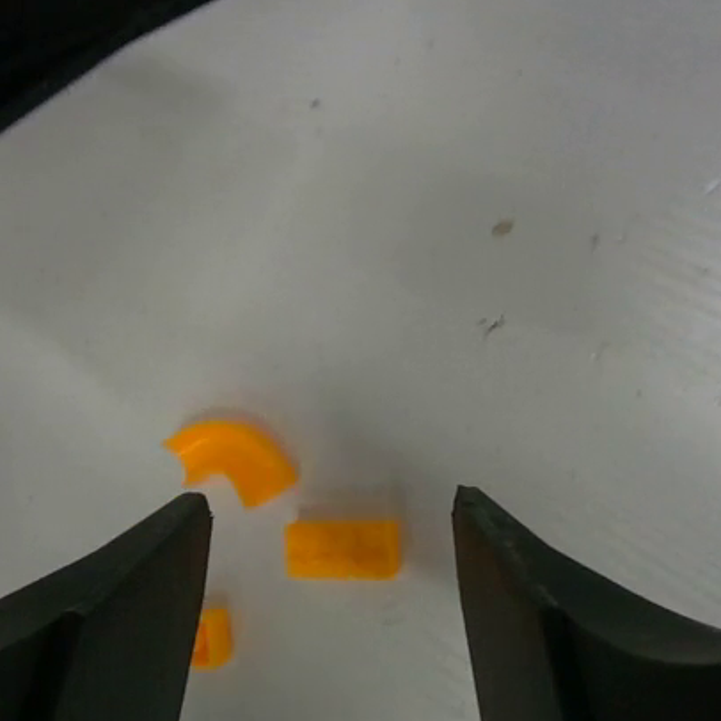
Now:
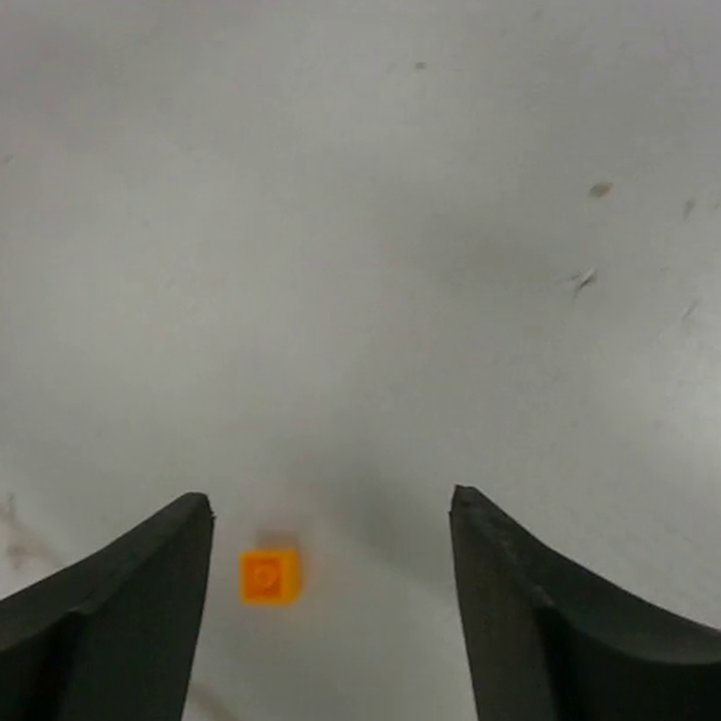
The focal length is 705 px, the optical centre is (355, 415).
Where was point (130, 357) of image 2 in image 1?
[54, 419]
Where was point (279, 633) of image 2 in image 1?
[216, 691]
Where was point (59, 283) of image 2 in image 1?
out of view
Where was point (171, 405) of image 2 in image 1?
[97, 466]
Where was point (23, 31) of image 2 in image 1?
out of view
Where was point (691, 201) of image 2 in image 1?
[596, 236]
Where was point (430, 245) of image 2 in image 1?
[337, 293]
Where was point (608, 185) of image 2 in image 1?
[509, 223]
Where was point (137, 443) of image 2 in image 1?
[67, 505]
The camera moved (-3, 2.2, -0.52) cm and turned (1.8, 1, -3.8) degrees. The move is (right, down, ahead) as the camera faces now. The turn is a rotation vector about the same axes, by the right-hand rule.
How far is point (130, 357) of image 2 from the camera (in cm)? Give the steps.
In image 1: (54, 419)
Lens distortion: small
Corrected for the turn = (54, 419) rotated by (-1.8, -1, 3.8) degrees = (39, 421)
Disparity in x = 39 - 130 = -91 px
Pixels from centre = 39 - 355 = -316 px
Depth = (focal length * move right - pixels from centre * move ahead) / disparity = (705 * (-3) - (-316) * (-0.52)) / (-91) = (-2115 - 164.32) / (-91) = -2279.32 / (-91) = 25.0 cm
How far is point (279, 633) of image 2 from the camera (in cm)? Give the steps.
In image 1: (216, 691)
Lens distortion: small
Corrected for the turn = (216, 691) rotated by (-1.8, -1, 3.8) degrees = (182, 708)
Disparity in x = 182 - 279 = -97 px
Pixels from centre = 182 - 355 = -173 px
Depth = (focal length * move right - pixels from centre * move ahead) / disparity = (705 * (-3) - (-173) * (-0.52)) / (-97) = (-2115 - 89.96) / (-97) = -2204.96 / (-97) = 22.7 cm
